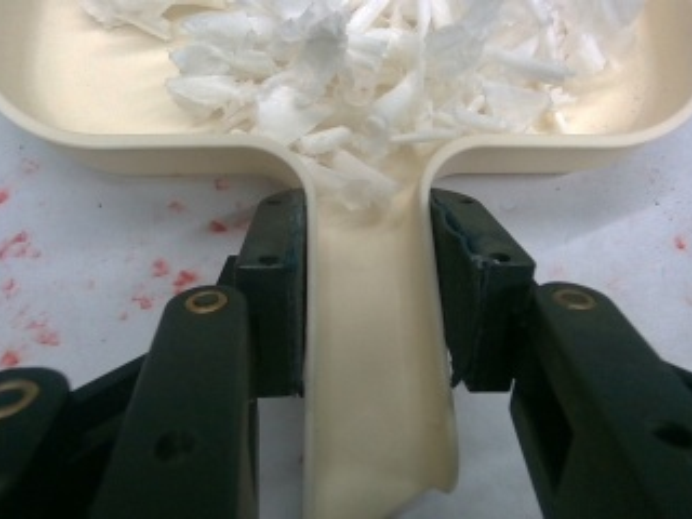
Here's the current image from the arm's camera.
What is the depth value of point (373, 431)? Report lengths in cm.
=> 9.1 centimetres.
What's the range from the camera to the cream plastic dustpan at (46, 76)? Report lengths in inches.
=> 4.1 inches.
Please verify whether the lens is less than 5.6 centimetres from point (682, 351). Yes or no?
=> No.
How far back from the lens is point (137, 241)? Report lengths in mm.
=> 117 millimetres.
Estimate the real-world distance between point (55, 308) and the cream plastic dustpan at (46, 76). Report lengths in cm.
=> 5.4 centimetres.
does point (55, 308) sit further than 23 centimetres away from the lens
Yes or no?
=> No.
